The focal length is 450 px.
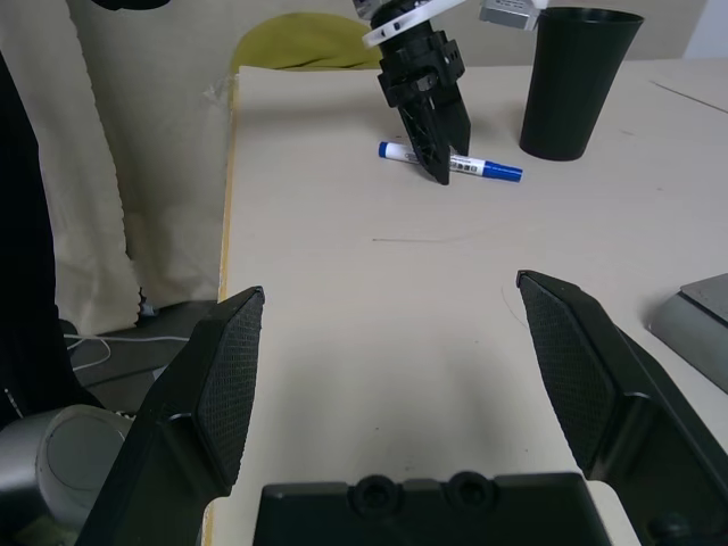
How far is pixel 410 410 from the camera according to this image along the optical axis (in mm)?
194

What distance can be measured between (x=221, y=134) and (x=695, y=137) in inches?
32.06

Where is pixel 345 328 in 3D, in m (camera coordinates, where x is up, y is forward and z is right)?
(-0.029, 0.231, -0.006)

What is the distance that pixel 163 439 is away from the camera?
0.252 ft

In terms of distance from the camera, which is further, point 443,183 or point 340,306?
point 443,183

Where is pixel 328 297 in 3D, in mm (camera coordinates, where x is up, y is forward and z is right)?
(-14, 247, -16)

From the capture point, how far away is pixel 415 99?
1.081 feet

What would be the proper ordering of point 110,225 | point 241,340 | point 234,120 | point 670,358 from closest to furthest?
point 241,340 < point 670,358 < point 234,120 < point 110,225

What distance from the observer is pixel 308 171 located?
36.0cm

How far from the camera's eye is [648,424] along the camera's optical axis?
7.5 centimetres

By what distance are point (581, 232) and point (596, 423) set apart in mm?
259

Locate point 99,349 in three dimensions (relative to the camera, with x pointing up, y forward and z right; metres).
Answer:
(-0.178, 1.012, -0.589)

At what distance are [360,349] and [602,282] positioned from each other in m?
0.156

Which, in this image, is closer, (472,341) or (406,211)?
(472,341)

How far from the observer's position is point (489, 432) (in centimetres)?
18.7

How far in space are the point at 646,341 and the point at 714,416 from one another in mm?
45

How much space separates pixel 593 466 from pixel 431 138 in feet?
0.950

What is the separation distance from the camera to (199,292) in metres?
1.154

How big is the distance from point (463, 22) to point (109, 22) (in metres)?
0.678

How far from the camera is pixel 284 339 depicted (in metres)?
0.223

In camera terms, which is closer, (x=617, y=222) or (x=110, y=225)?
(x=617, y=222)

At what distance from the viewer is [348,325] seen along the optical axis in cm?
23.2

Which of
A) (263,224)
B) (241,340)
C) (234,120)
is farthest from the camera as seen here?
(234,120)
